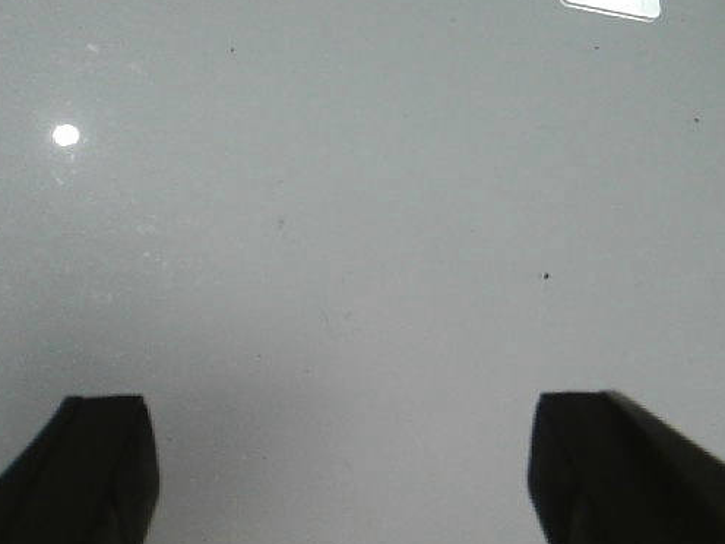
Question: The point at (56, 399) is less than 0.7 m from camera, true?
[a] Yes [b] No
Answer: a

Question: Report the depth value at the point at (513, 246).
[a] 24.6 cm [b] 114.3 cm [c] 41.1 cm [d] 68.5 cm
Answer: c

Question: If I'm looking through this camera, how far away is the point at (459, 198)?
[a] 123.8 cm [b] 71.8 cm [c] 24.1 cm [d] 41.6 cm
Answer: d

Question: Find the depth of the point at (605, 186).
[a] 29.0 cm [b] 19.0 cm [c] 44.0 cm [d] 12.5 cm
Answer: c

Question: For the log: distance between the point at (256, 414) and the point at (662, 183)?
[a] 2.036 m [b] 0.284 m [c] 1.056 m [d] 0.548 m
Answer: b

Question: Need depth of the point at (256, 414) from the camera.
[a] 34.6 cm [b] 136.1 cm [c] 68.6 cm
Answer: a

